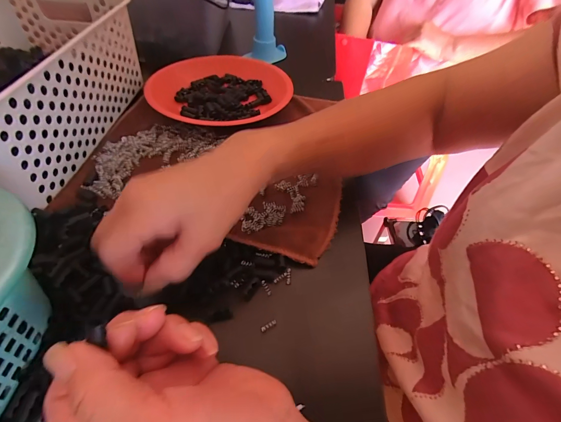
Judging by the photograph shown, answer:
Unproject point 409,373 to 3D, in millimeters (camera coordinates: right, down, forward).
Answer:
(113, 143, 258)

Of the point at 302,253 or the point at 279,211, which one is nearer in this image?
the point at 302,253

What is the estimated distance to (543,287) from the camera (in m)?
0.17

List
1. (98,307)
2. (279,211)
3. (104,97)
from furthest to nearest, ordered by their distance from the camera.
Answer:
(104,97)
(279,211)
(98,307)

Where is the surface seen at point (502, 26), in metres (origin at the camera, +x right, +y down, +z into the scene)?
(0.510, -0.423, 0.672)

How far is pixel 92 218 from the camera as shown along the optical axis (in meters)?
0.28

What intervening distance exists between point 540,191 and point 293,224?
187 mm

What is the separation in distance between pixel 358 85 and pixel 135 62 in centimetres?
51.1

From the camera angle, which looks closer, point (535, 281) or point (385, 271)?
point (535, 281)

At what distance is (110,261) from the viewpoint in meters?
0.19

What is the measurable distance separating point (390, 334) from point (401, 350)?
0.02 m

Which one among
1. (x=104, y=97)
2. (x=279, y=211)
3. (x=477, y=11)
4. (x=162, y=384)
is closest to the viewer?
(x=162, y=384)

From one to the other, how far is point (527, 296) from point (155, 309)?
210 mm

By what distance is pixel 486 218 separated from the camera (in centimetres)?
20.7

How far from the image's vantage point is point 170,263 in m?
0.20

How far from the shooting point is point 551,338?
0.513ft

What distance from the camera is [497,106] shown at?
26.1 centimetres

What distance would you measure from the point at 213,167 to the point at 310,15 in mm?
717

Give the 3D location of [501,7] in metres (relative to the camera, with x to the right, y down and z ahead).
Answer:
(0.497, -0.457, 0.659)

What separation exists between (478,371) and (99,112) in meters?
0.44

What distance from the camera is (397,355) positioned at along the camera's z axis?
11.05 inches

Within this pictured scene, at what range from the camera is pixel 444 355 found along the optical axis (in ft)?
0.72
